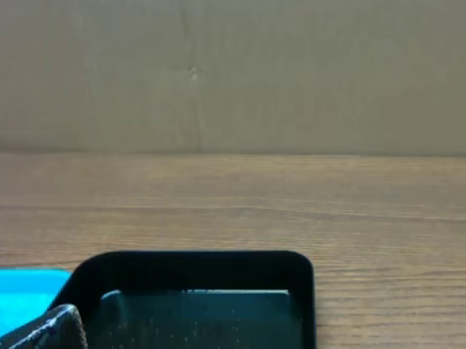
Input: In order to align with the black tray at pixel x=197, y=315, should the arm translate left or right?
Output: left
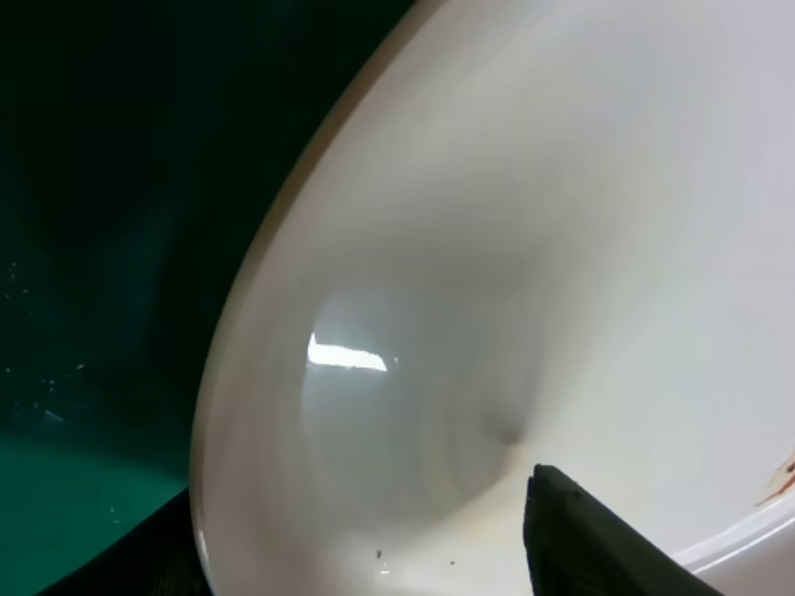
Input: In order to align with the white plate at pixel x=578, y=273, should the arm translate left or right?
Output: right
